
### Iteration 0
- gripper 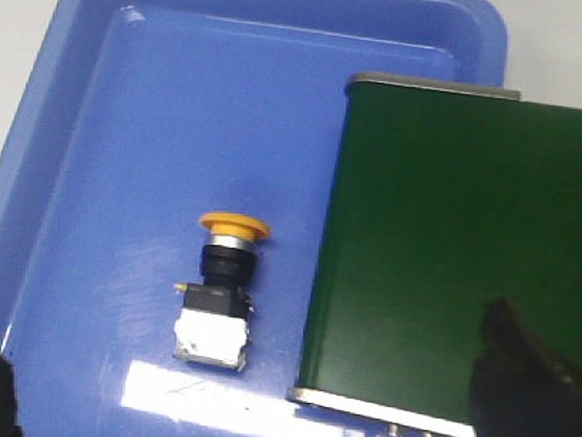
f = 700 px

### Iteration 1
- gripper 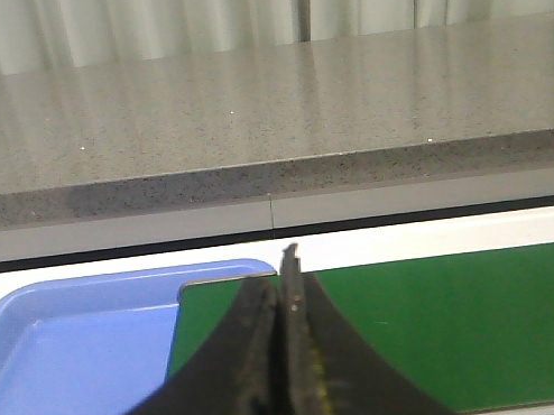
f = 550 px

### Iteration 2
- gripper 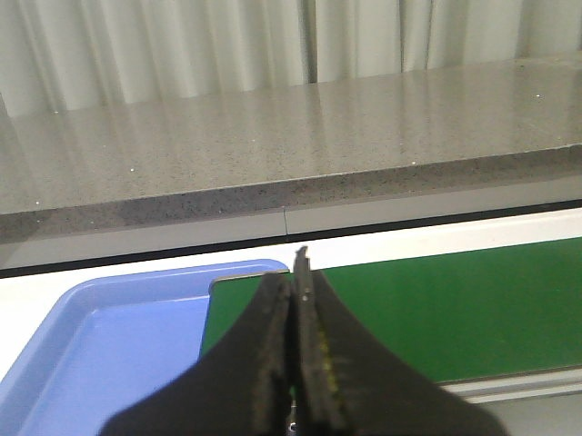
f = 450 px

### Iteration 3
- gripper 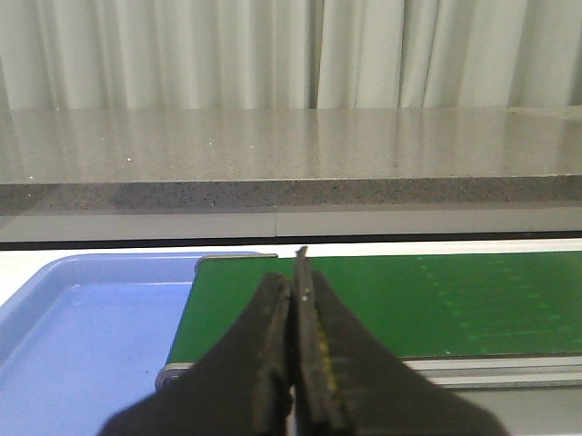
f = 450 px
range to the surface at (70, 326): 431 mm
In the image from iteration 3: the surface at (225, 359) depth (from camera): 72 mm
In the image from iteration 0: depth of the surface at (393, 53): 419 mm
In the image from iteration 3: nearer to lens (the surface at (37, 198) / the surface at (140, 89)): The surface at (37, 198)
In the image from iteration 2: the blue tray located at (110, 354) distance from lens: 438 mm
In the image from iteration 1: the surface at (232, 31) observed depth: 975 mm
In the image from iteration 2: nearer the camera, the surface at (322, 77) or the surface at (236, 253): The surface at (236, 253)
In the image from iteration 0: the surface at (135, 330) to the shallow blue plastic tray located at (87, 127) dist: 128 mm
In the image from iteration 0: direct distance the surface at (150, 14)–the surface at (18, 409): 247 mm
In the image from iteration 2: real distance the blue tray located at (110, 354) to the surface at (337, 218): 306 mm
